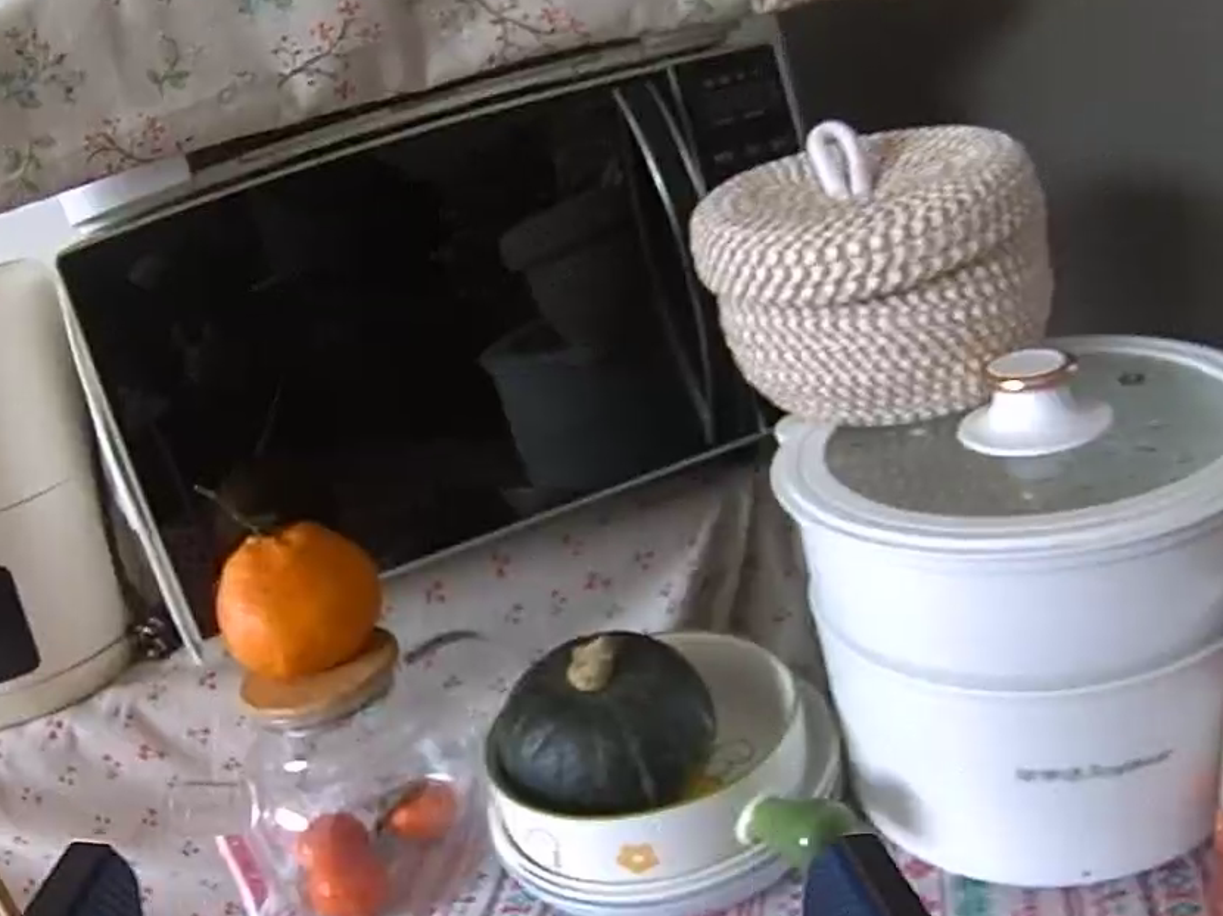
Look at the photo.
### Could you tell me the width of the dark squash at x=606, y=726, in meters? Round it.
~0.10 meters

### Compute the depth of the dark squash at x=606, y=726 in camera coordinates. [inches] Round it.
~19 inches

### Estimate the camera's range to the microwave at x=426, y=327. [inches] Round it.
~25 inches

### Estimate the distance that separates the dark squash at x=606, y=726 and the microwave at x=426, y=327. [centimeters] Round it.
~27 centimeters

